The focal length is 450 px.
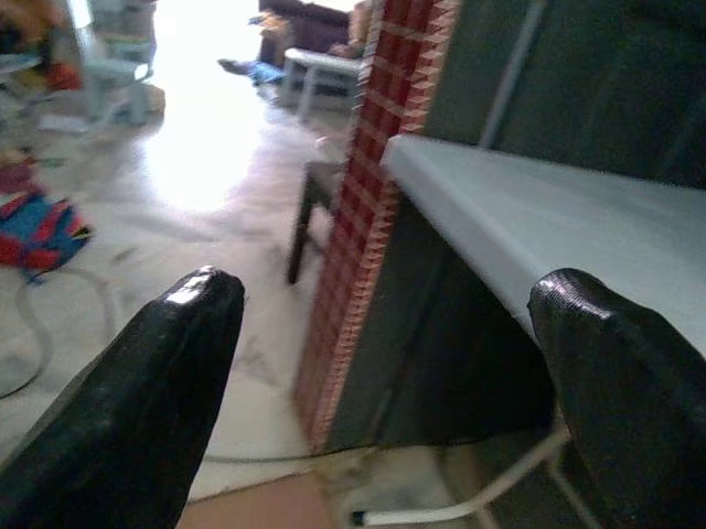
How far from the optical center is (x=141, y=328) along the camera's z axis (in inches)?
2.71

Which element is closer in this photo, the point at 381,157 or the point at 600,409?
the point at 600,409

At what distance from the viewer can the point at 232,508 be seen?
79.4cm

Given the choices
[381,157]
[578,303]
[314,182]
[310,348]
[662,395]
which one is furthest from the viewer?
[314,182]

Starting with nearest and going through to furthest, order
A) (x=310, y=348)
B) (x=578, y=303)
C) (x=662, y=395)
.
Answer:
(x=662, y=395), (x=578, y=303), (x=310, y=348)

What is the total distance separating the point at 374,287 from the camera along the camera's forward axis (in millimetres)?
712

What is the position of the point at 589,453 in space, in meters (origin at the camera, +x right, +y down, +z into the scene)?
(0.042, 0.035, 0.080)

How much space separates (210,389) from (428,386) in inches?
33.15

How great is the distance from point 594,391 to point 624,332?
13 mm

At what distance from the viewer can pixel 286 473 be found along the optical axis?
856mm

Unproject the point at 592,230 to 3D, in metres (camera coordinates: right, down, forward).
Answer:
(0.238, -0.029, 0.446)

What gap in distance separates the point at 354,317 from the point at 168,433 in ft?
2.248

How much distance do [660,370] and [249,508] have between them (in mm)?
884

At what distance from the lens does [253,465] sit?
85.1 centimetres

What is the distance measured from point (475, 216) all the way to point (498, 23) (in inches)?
10.51

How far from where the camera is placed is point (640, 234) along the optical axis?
1.573 feet

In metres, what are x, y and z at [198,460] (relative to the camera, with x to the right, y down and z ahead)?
(-0.027, 0.035, 0.078)

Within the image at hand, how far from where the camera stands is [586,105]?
62.0cm

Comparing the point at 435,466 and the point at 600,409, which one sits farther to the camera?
the point at 435,466

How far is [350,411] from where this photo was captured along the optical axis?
0.866 metres

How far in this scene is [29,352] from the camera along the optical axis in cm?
92.8

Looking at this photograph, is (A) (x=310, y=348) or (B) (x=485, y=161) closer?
(B) (x=485, y=161)

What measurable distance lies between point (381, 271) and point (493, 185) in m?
0.259
